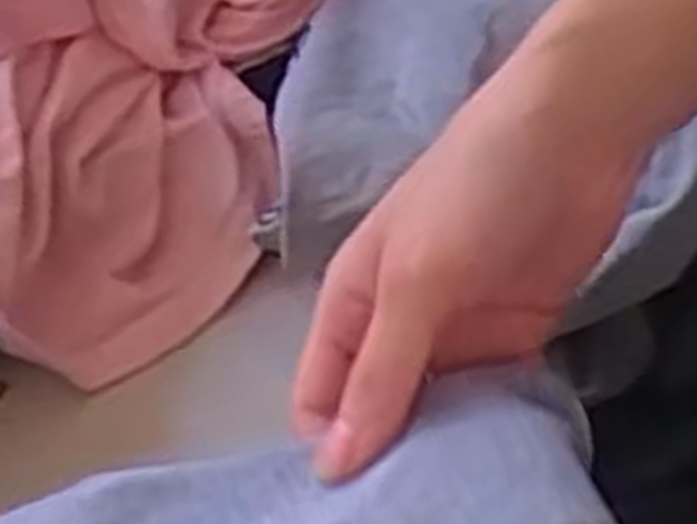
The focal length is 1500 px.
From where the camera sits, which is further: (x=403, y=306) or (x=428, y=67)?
(x=428, y=67)

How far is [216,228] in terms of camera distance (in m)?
0.61

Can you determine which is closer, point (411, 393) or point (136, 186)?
point (411, 393)

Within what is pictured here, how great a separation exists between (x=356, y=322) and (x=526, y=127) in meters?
0.07

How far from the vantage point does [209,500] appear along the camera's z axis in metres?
0.42

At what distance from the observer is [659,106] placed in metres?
0.41

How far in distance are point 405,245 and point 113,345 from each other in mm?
211

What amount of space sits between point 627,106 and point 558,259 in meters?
0.05

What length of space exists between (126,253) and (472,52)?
0.539ft

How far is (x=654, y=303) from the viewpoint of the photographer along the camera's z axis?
528 mm

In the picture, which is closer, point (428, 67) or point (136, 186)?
point (428, 67)

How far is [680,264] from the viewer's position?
50.9cm

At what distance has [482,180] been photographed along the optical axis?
1.319 feet

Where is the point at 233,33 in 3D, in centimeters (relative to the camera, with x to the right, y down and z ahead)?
(-4.6, -9.3, 60.2)

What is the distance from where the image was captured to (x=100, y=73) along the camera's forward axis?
0.60 m

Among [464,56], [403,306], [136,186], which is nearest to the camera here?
[403,306]

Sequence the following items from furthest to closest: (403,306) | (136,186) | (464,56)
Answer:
(136,186) > (464,56) > (403,306)

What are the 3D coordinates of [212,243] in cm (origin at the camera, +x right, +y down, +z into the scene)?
(-5.5, -0.7, 60.8)

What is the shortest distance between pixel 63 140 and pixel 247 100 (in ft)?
0.25

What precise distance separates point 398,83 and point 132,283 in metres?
0.14

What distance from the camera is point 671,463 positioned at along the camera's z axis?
0.49 m

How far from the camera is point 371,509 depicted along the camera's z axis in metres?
0.39

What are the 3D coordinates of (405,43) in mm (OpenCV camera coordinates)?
(21, -82, 559)
